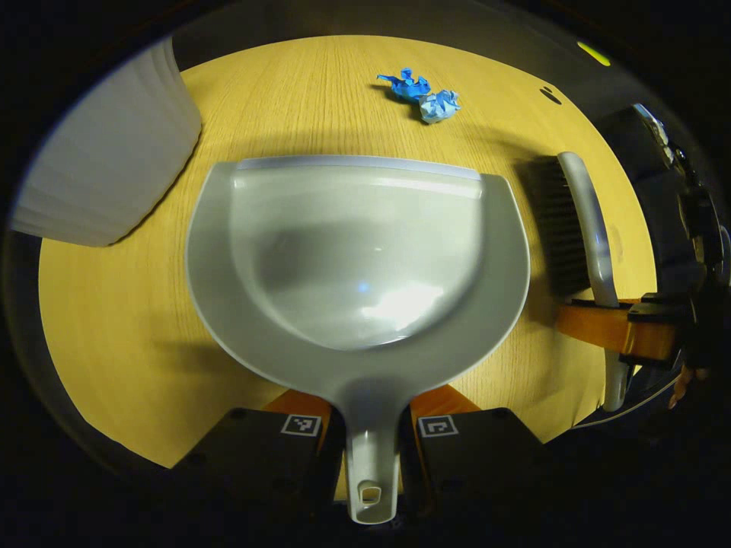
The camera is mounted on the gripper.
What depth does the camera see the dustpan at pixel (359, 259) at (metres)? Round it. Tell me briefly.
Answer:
Roughly 0.16 meters.
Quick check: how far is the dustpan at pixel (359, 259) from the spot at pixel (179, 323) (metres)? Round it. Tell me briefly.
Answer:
Around 0.15 meters.
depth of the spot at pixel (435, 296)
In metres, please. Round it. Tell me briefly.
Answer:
0.16 meters.
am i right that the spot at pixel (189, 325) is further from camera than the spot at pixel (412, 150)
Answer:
Nope
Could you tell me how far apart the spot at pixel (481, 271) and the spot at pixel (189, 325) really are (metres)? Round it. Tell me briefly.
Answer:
Close to 0.22 meters.
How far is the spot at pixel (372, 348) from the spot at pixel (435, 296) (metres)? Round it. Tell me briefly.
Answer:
Around 0.06 meters.
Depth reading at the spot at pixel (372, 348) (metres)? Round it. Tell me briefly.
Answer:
It's 0.14 meters away.
